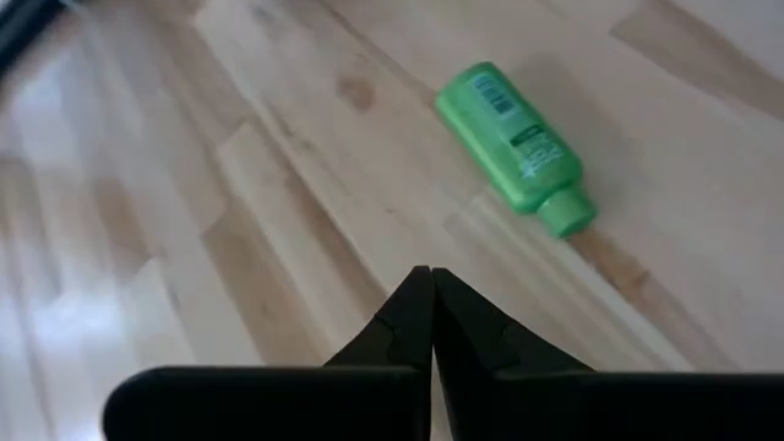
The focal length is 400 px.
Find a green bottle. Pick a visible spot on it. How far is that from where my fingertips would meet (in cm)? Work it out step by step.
Where the fingertips would meet: at (431, 293), depth ~ 11.0 cm
Green bottle: at (532, 165), depth ~ 17.9 cm
Ahead = object depth - fingertip depth = 17.9 - 11.0 = 6.9 cm
Right of the fingertips ~ 5.2 cm
Down from the fingertips ~ -4.5 cm
Distance = sqrt(ahead**2 + right**2 + down**2) = sqrt(6.9**2 + 5.2**2 + (-4.5)**2) = 9.7 cm
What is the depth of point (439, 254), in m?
0.212
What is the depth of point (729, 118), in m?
0.176
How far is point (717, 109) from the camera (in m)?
0.179
